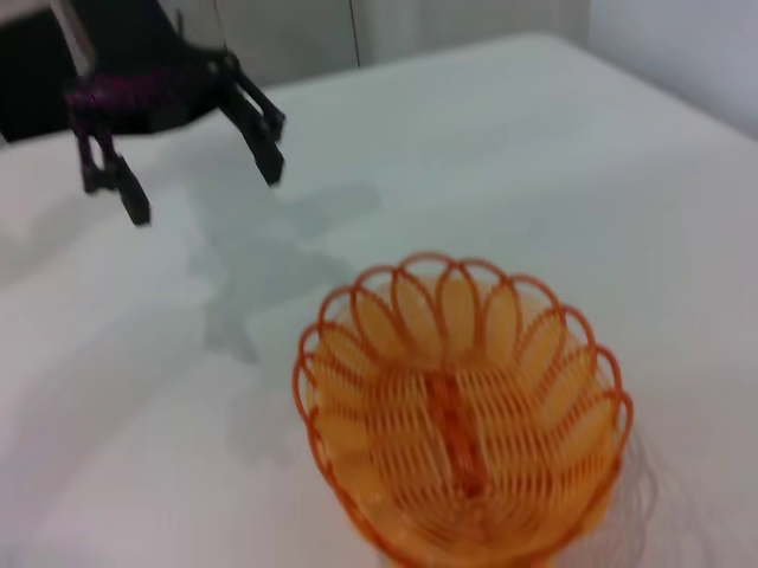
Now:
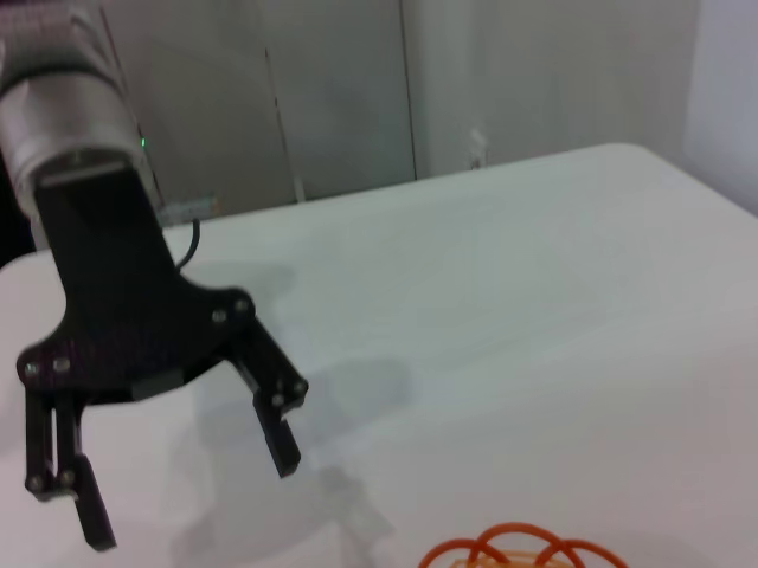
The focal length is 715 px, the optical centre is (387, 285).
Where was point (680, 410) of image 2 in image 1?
[563, 210]
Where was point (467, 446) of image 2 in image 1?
[397, 245]
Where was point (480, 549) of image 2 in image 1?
[399, 273]
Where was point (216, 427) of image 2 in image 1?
[194, 248]
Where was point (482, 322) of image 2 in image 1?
[411, 165]
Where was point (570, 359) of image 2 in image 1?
[481, 184]
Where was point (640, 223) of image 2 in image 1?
[545, 87]
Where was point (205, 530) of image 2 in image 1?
[194, 309]
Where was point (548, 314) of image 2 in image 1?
[465, 156]
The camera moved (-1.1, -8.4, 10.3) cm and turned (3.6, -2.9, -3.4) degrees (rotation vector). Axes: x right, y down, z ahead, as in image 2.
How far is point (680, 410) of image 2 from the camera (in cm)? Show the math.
In image 1: (563, 210)
Lens distortion: small
Corrected for the turn = (563, 210) rotated by (-3.6, 2.9, 3.4) degrees = (604, 266)
Disparity in y = 266 − 410 = -144 px
Pixels from centre = 266 − 285 = -19 px
Depth = (focal length × move down − pixels from centre × move ahead) ÷ disparity = (715 × (-8.4) − (-19) × 10.3) ÷ (-144) = (-6006 − (-195.7)) ÷ (-144) = -5810.3 ÷ (-144) = 40.3 cm
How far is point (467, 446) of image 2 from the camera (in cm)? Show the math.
In image 1: (397, 245)
Lens distortion: small
Corrected for the turn = (397, 245) rotated by (-3.6, 2.9, 3.4) degrees = (434, 292)
Disparity in y = 292 − 446 = -154 px
Pixels from centre = 292 − 285 = 7 px
Depth = (focal length × move down − pixels from centre × move ahead) ÷ disparity = (715 × (-8.4) − 7 × 10.3) ÷ (-154) = (-6006 − 72.1) ÷ (-154) = -6078.1 ÷ (-154) = 39.5 cm
